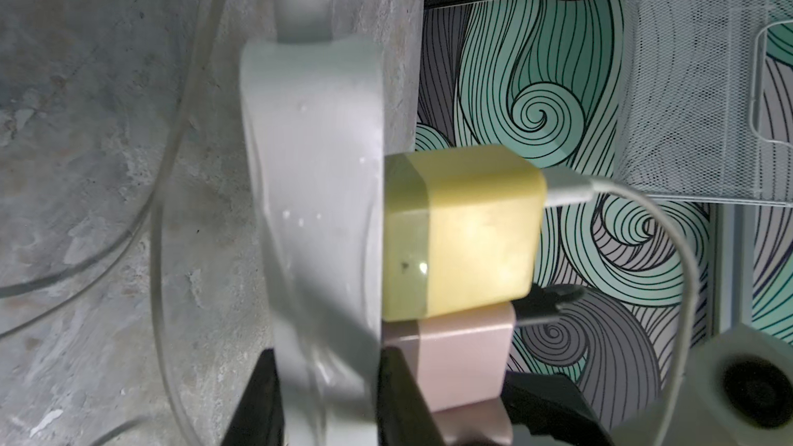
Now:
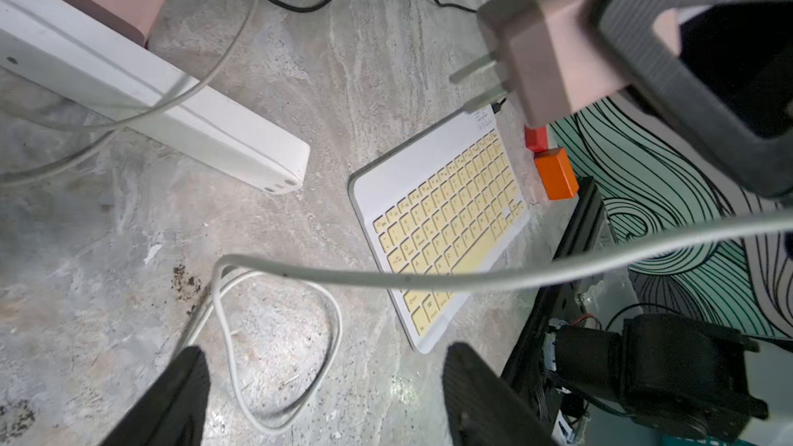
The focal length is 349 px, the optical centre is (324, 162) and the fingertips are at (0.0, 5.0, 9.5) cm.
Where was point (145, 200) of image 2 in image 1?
[80, 344]
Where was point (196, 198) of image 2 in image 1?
[131, 356]
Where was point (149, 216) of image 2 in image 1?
[72, 366]
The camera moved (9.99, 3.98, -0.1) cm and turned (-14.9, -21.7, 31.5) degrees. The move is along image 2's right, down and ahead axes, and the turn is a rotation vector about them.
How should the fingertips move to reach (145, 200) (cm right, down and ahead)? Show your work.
Same point in image 1: (80, 344)
Lens distortion: small
With the camera's turn undone = (80, 344) rotated by (14.9, 21.7, -31.5) degrees = (328, 275)
Disparity in x = 328 - 145 = 183 px
Pixels from centre = 328 - 324 = 4 px
Depth = (focal length × move right - pixels from centre × move ahead) / disparity = (349 × 9.99 - 4 × (-0.1)) / 183 = (3486.51 - (-0.4)) / 183 = 3486.91 / 183 = 19.1 cm
Right of the camera ≈ -9.8 cm
Down from the camera ≈ 1.9 cm
Offset = (right, down, depth) - fingertips = (-9.8, 1.9, 19.1) - (0.0, 5.0, 9.5) = (-9.8, -3.1, 9.6) cm
Between the fingers? no
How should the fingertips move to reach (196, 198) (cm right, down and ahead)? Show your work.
Same point in image 1: (131, 356)
Lens distortion: small
With the camera's turn undone = (131, 356) rotated by (14.9, 21.7, -31.5) degrees = (367, 270)
Disparity in x = 367 - 196 = 171 px
Pixels from centre = 367 - 324 = 43 px
Depth = (focal length × move right - pixels from centre × move ahead) / disparity = (349 × 9.99 - 43 × (-0.1)) / 171 = (3486.51 - (-4.3)) / 171 = 3490.81 / 171 = 20.4 cm
Right of the camera = (x - centre x) × depth / focal length = (196 - 324) × 20.4 / 349 = -7.5 cm
Down from the camera = (y - centre y) × depth / focal length = (198 - 162) × 20.4 / 349 = 2.1 cm
Offset = (right, down, depth) - fingertips = (-7.5, 2.1, 20.4) - (0.0, 5.0, 9.5) = (-7.5, -2.9, 10.9) cm
Between the fingers? no
